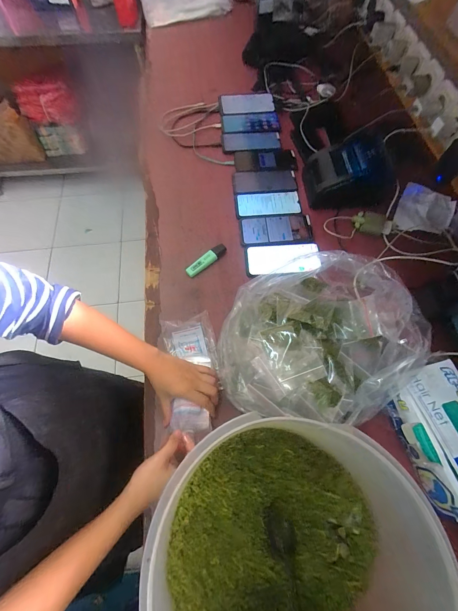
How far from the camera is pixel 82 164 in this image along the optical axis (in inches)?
60.85

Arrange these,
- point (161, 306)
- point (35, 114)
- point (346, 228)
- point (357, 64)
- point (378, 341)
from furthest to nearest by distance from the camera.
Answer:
point (35, 114)
point (357, 64)
point (346, 228)
point (161, 306)
point (378, 341)

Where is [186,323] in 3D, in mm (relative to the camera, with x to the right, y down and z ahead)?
(-86, 37, 525)

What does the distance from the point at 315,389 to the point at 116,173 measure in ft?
5.563

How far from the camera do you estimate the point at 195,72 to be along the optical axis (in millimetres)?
1027

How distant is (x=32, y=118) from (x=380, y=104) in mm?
1677

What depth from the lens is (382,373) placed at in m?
0.373

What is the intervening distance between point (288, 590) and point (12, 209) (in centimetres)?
220.6

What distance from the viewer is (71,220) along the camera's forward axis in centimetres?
155.8

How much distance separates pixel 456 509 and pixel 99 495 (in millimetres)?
504

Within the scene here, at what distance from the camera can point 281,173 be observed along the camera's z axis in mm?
685

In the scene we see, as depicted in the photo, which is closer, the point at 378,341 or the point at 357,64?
the point at 378,341

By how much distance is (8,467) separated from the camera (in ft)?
0.945

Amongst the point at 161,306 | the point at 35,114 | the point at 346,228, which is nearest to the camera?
the point at 161,306

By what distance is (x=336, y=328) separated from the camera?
41.9 centimetres

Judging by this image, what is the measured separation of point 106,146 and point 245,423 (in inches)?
69.65

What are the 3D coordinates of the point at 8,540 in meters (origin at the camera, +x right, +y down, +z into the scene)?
(-0.232, 0.247, 0.274)

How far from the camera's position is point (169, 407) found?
45.4cm

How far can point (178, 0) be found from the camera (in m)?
0.897

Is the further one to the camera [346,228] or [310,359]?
[346,228]

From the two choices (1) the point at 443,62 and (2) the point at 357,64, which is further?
(2) the point at 357,64

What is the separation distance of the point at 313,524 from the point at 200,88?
1.396 m

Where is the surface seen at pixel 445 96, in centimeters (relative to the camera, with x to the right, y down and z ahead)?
(49.6, -48.0, 59.8)
